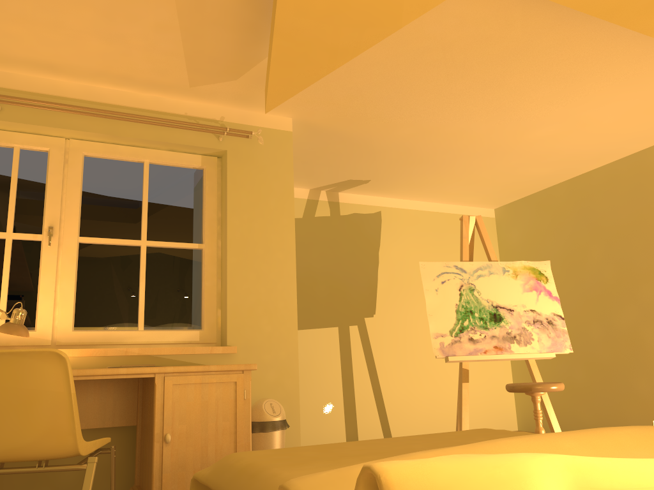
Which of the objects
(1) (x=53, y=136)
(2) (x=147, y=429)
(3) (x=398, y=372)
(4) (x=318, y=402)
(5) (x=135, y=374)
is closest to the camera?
(5) (x=135, y=374)

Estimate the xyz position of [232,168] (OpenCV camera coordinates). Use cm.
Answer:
(-61, -50, 367)

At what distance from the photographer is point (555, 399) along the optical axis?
17.9 feet

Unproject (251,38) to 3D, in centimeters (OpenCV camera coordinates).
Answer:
(-40, -109, 299)

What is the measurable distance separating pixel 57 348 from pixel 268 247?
4.43 ft

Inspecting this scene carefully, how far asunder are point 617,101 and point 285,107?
227cm

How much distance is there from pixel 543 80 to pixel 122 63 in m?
2.53

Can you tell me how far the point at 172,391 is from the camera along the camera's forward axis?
8.39 feet

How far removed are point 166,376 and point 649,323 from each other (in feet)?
13.0

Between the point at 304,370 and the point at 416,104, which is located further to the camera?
the point at 304,370

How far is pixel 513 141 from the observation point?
4.50 m

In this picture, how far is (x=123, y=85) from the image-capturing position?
3.41 m

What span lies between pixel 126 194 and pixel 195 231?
18.5 inches

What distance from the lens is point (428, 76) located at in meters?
3.44

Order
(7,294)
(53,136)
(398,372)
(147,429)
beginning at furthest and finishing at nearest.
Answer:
(398,372)
(53,136)
(7,294)
(147,429)

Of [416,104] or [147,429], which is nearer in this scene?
[147,429]

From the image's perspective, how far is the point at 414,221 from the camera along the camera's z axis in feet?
19.4

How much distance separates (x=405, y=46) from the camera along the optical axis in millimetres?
3115

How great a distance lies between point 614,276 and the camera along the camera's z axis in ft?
16.3

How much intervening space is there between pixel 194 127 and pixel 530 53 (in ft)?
6.81

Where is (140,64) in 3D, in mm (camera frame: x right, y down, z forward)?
(-1048, -1019, 3189)

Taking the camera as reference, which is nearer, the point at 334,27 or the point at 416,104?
the point at 334,27

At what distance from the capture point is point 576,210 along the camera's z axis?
538cm
